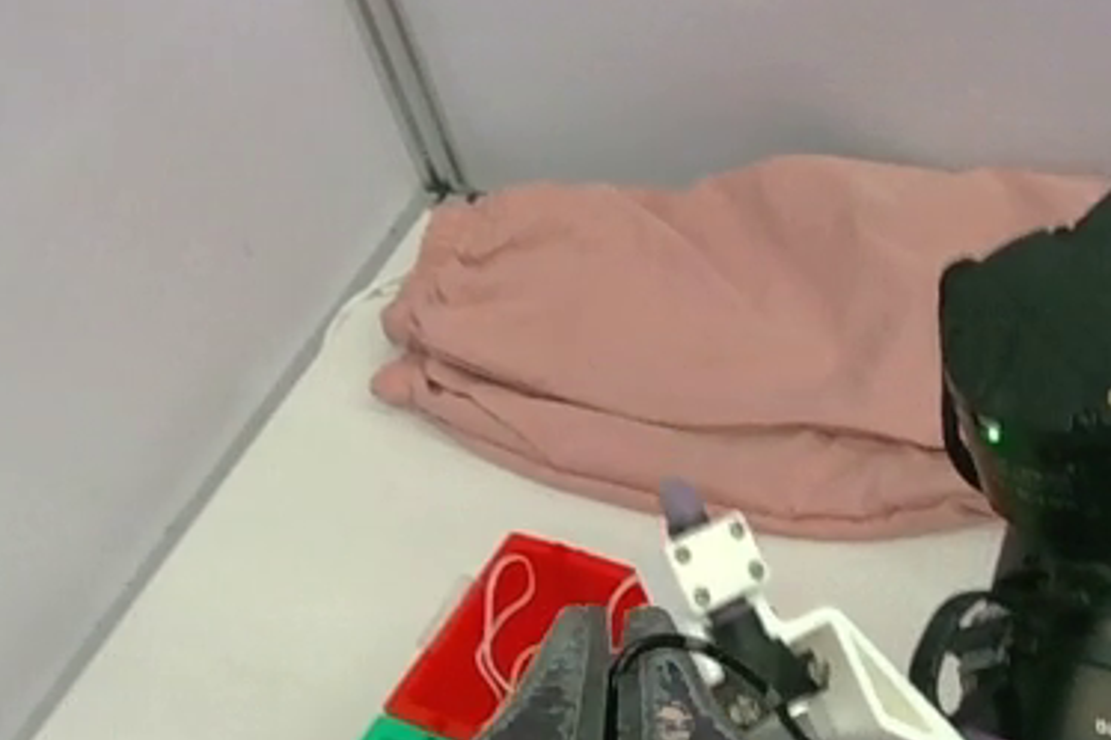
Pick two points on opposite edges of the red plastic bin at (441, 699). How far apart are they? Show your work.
True span ≈ 12.6 cm
Edges: (392, 715), (592, 556)
Span in pixels = √((592 - 392)² + (715 - 556)²) = 256 px
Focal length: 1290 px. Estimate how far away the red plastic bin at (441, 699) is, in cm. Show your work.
Depth = focal length · true span / span in pixels = 1290 · 12.6 / 256 = 63.5 cm
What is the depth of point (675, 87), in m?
0.963
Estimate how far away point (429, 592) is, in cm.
76.8
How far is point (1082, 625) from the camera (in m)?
0.292
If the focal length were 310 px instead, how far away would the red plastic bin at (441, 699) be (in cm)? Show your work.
Depth = focal length · true span / span in pixels = 310 · 12.6 / 256 = 15.3 cm
